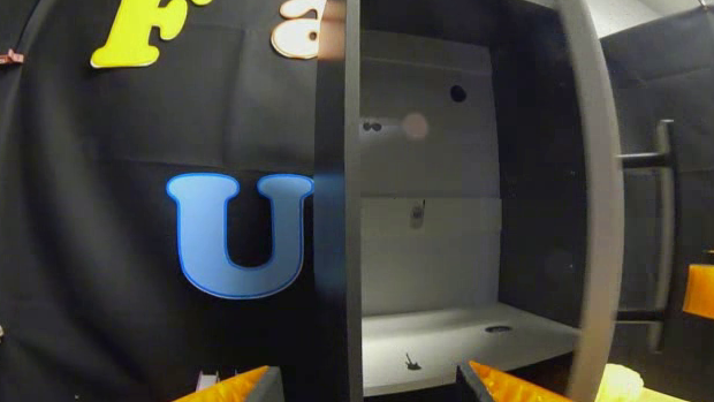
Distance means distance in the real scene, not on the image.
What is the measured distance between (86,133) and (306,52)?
55.7cm

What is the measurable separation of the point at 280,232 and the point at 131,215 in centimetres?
32.3

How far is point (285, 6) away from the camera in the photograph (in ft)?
2.635

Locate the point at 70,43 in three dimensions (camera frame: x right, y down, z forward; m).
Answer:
(-0.716, -0.436, 0.625)

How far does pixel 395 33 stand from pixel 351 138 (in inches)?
16.78

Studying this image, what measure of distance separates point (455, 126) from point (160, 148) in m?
0.603

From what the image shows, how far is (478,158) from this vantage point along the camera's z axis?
0.670 metres

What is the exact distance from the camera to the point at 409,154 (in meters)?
0.641

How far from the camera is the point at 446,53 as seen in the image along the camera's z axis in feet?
2.183

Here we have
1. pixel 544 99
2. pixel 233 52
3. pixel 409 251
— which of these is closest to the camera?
pixel 544 99

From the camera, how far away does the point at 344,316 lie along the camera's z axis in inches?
13.68

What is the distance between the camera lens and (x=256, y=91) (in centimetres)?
76.7

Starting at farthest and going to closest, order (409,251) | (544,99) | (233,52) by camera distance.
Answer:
(233,52) → (409,251) → (544,99)

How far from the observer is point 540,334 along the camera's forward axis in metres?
0.451

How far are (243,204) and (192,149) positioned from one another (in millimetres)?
173

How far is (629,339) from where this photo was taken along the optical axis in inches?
36.71

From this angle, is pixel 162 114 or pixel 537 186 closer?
pixel 537 186

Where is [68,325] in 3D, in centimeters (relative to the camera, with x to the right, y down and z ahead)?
(-63.9, 31.5, 58.5)

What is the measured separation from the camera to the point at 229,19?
76.0 centimetres

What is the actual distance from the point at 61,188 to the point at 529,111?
37.46 inches

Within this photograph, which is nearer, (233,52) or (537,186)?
(537,186)

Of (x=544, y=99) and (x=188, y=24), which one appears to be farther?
(x=188, y=24)

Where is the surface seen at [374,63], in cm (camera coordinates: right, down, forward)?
(3.2, -28.6, 63.5)
